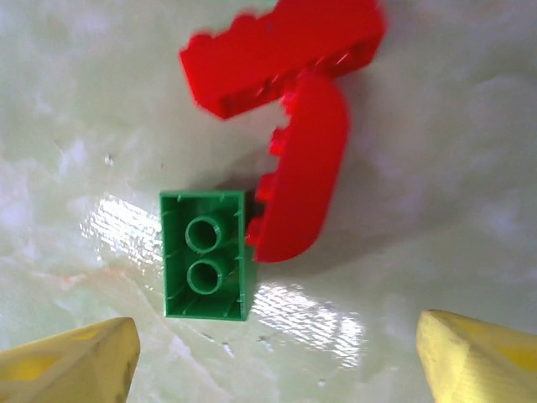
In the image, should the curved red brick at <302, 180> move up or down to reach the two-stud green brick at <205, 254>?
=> down
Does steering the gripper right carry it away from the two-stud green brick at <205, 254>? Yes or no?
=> Yes.
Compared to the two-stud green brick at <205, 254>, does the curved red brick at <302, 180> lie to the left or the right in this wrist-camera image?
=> right
